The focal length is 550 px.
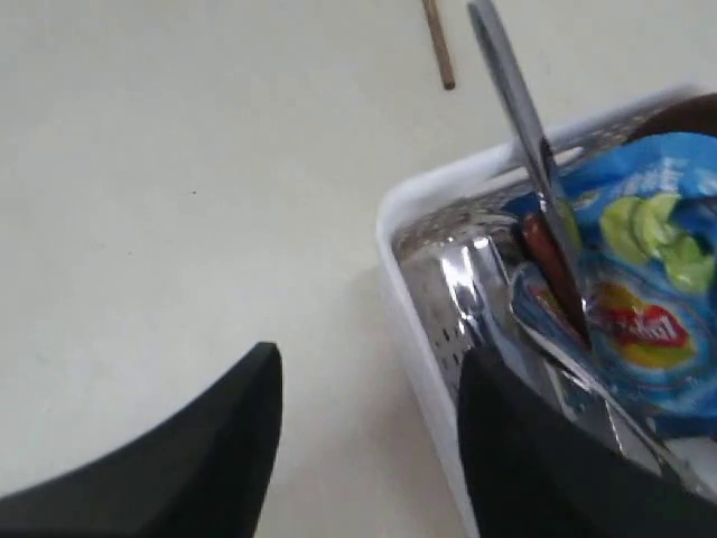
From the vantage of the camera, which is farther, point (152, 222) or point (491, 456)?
point (152, 222)

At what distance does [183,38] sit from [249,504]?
0.261 meters

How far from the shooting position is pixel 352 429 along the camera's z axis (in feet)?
0.828

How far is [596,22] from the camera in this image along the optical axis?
31.6cm

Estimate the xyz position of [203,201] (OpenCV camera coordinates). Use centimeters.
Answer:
(-7.6, -2.3, 27.3)

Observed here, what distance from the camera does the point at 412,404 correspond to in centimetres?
25.8

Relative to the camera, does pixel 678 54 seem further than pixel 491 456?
Yes

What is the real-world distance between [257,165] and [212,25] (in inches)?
3.27

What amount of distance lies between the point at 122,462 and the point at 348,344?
0.634 ft

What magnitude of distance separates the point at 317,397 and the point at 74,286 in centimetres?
12.4

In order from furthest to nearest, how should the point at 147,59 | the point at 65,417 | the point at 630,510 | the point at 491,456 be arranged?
the point at 147,59 > the point at 65,417 > the point at 491,456 > the point at 630,510

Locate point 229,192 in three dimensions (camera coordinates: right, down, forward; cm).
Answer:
(-6.4, -2.7, 27.5)

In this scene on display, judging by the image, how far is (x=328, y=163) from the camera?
0.282 meters

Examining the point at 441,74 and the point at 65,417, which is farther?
the point at 441,74

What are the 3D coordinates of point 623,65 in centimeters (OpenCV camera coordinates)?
(14.8, -10.1, 31.1)

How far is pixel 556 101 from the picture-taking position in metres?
0.303

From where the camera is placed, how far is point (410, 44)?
11.94 inches

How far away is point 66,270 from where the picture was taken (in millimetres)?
259

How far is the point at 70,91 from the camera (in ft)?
0.922

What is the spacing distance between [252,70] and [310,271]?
0.113 m

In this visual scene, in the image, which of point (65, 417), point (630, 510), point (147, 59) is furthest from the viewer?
point (147, 59)

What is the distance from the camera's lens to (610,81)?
308 millimetres

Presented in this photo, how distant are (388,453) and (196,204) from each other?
5.87 inches
